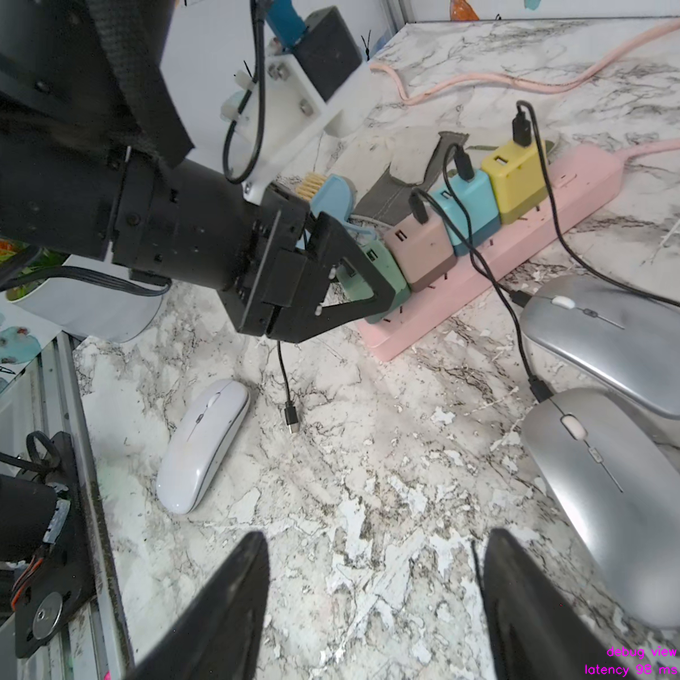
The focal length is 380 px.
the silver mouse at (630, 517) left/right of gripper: Right.
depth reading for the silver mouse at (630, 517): 7 inches.
